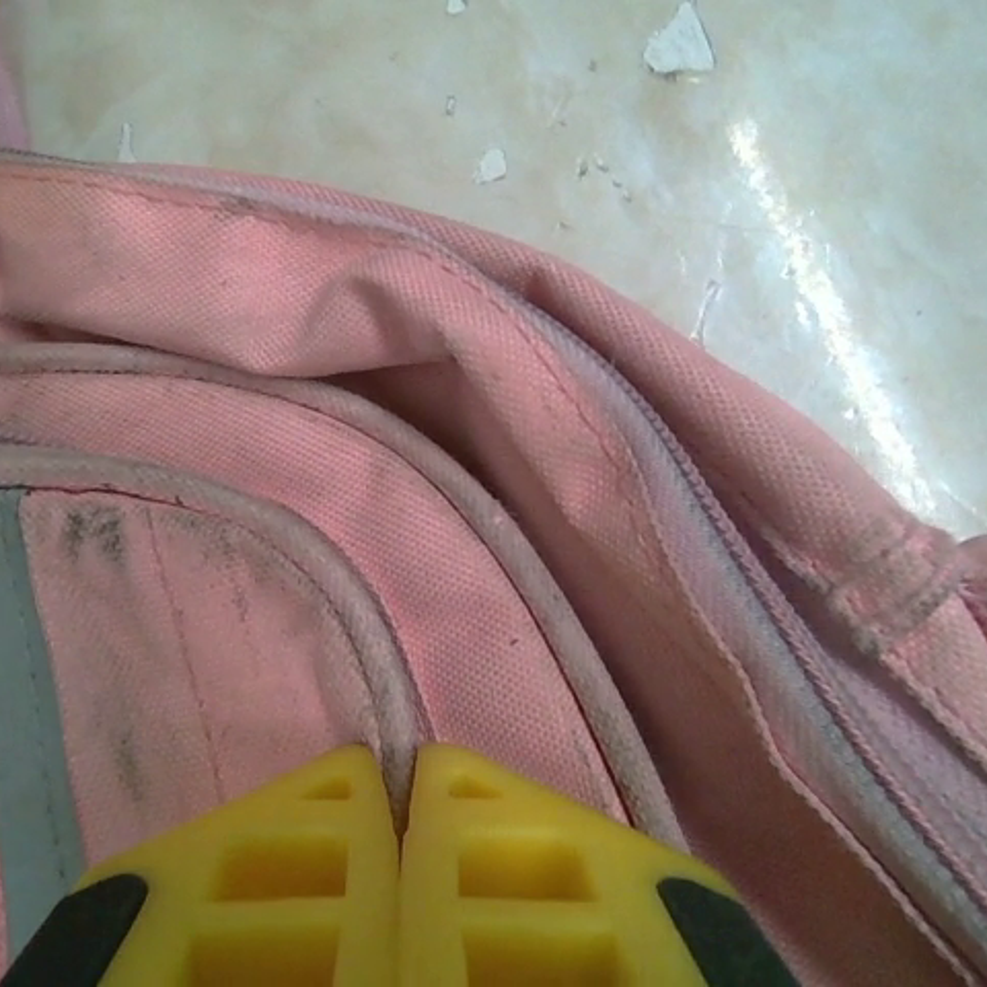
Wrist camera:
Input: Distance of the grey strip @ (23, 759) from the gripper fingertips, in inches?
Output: about 1.8 in
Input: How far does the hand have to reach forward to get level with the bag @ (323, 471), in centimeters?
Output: about 3.6 cm
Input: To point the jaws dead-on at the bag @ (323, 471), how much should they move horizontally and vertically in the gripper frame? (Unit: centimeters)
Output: left by 1.1 cm, up by 2.5 cm
